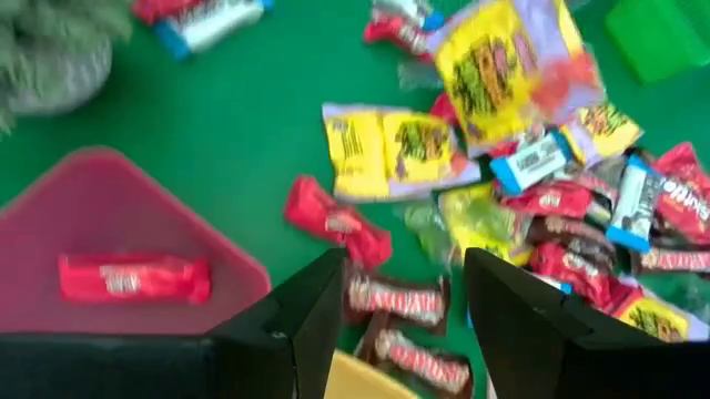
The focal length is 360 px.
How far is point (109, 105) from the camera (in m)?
0.255
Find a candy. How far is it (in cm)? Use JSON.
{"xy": [102, 278], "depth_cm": 20.9}
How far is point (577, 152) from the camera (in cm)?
32.2
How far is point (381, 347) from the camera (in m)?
0.236
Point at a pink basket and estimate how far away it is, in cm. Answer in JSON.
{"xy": [94, 208], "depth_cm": 22.4}
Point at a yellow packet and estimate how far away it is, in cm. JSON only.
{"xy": [602, 132], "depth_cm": 33.0}
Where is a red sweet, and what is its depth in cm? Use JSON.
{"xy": [331, 221], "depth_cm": 25.1}
